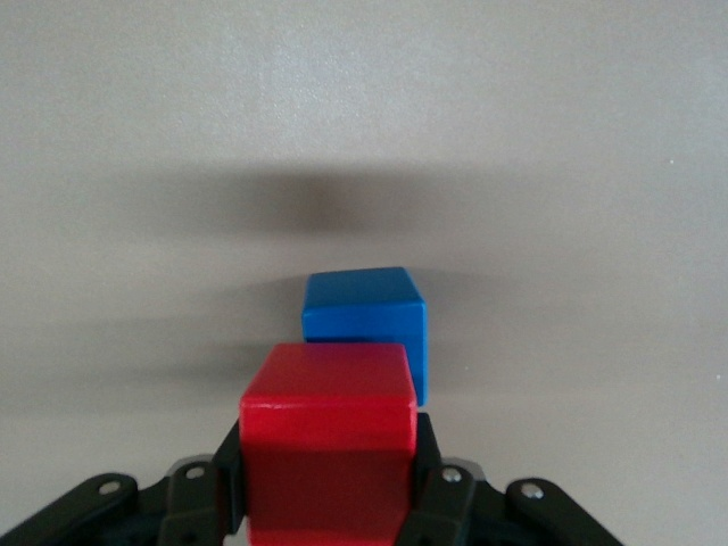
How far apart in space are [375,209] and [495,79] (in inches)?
3.11

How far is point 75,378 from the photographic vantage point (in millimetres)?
223

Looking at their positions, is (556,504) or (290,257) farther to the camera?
(290,257)

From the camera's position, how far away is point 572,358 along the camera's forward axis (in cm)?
24.1

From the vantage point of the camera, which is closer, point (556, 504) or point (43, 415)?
point (556, 504)

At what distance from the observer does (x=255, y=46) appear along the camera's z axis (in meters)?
0.185

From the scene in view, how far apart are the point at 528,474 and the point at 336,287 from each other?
0.566 feet

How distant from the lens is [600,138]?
207mm

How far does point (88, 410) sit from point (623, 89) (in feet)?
1.013

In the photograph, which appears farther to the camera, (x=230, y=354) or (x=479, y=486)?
(x=230, y=354)

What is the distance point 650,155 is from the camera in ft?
0.692

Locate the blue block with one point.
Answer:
(366, 322)

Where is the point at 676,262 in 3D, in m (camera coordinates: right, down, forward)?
(0.162, -0.007, 0.229)

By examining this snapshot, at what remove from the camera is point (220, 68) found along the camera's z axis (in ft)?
0.612

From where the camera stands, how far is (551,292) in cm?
22.8

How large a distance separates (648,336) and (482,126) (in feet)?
0.489

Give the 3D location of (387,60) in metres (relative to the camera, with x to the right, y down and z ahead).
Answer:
(0.009, -0.093, 0.191)

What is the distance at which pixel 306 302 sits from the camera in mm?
181

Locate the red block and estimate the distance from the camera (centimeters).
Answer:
[328, 437], 12.6 centimeters
